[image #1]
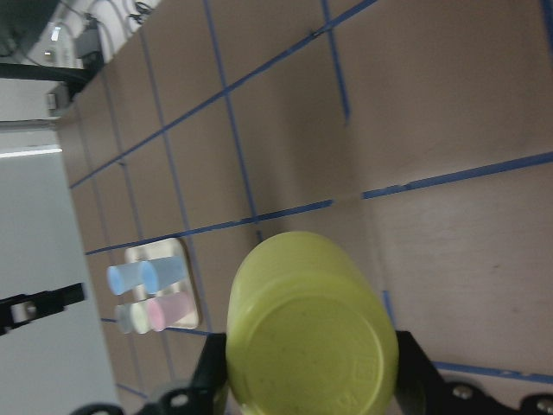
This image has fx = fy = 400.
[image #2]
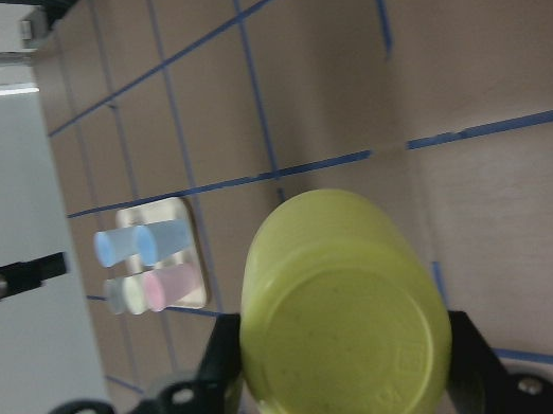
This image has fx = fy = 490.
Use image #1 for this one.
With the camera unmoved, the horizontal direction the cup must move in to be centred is right.
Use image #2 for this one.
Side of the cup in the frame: left.
